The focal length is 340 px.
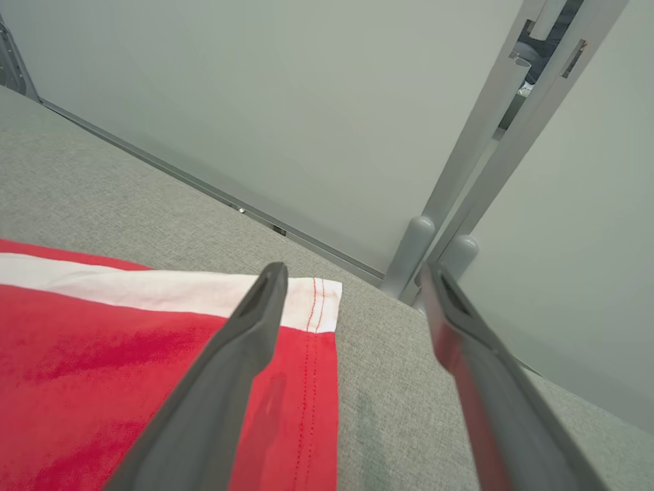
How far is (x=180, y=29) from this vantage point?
49.2 cm

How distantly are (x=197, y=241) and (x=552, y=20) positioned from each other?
1.247 ft

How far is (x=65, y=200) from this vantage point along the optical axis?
9.44 inches

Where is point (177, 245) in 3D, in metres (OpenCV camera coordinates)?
(-0.103, 0.000, 0.236)

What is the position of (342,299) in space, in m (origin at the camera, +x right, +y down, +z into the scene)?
(0.011, 0.038, 0.237)

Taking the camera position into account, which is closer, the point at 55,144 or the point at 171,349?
the point at 171,349

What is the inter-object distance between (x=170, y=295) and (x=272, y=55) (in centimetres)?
38.1

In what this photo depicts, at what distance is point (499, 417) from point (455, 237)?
1.510 ft

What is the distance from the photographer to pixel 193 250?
0.237m

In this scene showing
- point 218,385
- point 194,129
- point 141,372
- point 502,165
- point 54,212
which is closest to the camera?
point 218,385

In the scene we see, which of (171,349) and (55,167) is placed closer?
(171,349)

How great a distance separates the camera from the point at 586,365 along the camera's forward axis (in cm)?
50.1

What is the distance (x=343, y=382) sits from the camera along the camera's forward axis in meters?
0.192

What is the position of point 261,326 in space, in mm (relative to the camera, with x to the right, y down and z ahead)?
(-16, 20, 81)

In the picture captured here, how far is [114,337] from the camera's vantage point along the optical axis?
0.590ft

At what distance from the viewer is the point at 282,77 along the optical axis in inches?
18.36

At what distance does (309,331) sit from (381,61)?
338 millimetres

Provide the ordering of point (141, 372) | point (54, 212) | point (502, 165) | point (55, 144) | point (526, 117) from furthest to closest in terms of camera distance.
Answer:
1. point (502, 165)
2. point (526, 117)
3. point (55, 144)
4. point (54, 212)
5. point (141, 372)

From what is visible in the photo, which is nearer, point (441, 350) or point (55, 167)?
point (441, 350)

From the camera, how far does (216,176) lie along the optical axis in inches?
24.75

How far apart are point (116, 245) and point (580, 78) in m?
0.437

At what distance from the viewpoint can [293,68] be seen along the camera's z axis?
45.0cm

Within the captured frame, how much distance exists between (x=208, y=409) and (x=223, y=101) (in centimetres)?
56.0
